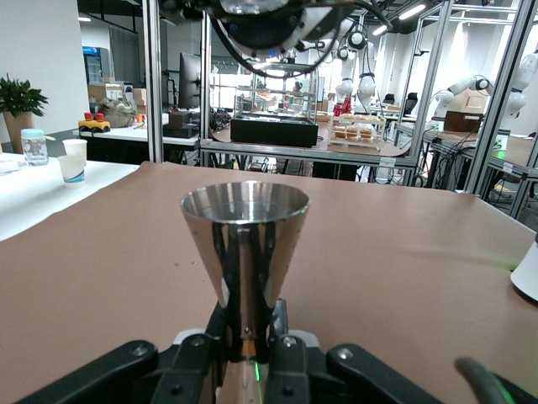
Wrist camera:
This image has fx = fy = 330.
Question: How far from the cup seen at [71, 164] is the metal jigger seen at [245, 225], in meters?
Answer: approx. 1.000 meters

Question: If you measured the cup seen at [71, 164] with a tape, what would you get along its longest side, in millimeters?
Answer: approx. 89 millimeters

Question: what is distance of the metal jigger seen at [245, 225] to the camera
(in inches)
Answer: approx. 4.0 inches

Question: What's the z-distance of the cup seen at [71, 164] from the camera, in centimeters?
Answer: approx. 92.1 centimeters

